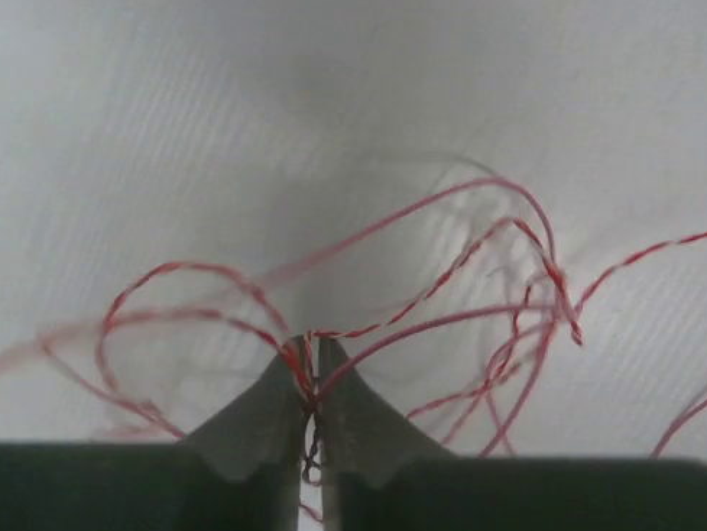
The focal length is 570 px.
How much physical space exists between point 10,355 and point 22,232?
3.7 centimetres

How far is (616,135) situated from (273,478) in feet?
0.41

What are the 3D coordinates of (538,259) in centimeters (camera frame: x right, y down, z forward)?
(4.9, -0.2, 15.2)

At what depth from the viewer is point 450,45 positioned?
14.2cm

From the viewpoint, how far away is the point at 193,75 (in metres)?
0.14

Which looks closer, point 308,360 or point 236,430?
point 236,430

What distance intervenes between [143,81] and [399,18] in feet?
0.21

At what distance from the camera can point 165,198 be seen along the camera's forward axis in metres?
0.15

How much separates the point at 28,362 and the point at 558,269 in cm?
15.0

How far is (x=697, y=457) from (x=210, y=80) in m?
0.17

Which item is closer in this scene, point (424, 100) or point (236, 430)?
point (236, 430)

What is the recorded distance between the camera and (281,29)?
0.14 metres

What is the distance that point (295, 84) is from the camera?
0.469ft

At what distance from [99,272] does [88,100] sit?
1.78 inches

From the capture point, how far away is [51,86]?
0.14m

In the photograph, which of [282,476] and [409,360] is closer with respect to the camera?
[282,476]

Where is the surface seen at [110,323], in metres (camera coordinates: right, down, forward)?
(-0.068, 0.016, 0.154)

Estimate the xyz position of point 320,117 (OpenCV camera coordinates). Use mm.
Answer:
(-8, -37, 145)

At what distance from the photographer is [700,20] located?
0.463 feet

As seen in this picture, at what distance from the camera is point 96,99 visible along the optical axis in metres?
0.14

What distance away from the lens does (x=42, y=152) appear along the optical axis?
0.476 feet
